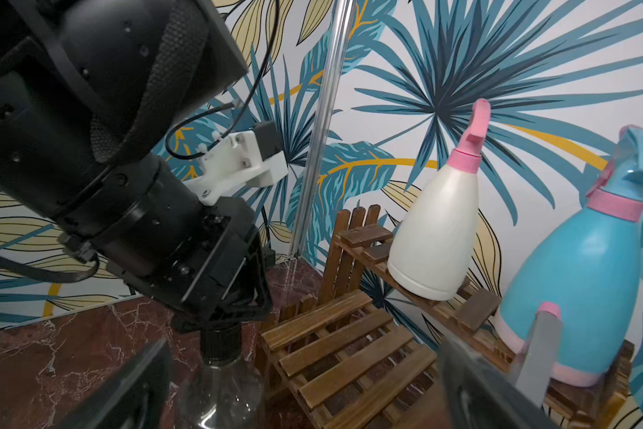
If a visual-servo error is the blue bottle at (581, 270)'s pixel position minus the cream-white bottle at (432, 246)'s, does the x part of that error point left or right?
Right.
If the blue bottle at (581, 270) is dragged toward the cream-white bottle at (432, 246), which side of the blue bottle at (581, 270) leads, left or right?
Left.
